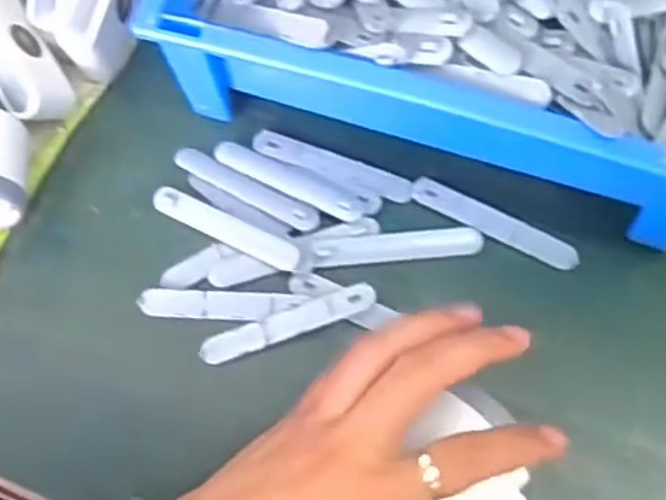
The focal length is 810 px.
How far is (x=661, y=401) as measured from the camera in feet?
1.35

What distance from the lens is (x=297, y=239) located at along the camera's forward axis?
43.9 centimetres

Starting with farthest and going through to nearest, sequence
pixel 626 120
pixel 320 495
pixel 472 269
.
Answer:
pixel 472 269, pixel 626 120, pixel 320 495

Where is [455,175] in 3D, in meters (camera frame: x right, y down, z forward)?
(0.069, -0.042, 0.460)

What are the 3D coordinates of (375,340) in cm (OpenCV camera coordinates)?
(1.8, 3.9, 34.9)

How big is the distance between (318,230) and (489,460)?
0.551ft

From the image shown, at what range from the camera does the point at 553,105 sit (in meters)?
0.38

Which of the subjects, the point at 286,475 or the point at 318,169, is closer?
the point at 286,475

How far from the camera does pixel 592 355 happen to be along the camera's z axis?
41.8 centimetres

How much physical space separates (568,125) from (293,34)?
0.456ft

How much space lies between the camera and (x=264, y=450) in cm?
34.1

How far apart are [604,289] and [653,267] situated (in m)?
0.03

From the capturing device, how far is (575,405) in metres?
0.41

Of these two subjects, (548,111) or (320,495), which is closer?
(320,495)

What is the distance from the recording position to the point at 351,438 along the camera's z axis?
0.33 meters

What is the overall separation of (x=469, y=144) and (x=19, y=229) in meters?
0.26

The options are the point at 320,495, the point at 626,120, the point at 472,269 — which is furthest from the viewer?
the point at 472,269

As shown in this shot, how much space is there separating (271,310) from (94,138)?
0.16m

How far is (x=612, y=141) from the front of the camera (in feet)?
1.21

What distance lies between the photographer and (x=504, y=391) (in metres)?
0.41

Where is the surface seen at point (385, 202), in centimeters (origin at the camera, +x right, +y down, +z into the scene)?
(2.9, -2.6, 45.2)

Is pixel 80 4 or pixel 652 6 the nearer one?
pixel 652 6
